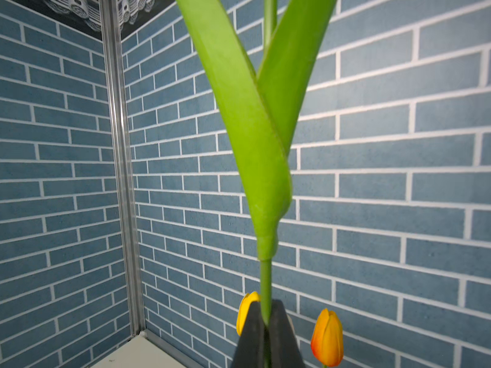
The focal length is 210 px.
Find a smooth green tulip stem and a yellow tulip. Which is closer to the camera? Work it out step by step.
Smooth green tulip stem: at (265, 263), depth ≈ 7.7 cm
Yellow tulip: at (326, 344), depth ≈ 22.0 cm
Compare the depths: 7.7 < 22.0
Closer to the camera: smooth green tulip stem
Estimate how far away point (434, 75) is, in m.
0.250
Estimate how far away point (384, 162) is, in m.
0.287
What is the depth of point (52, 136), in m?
0.507
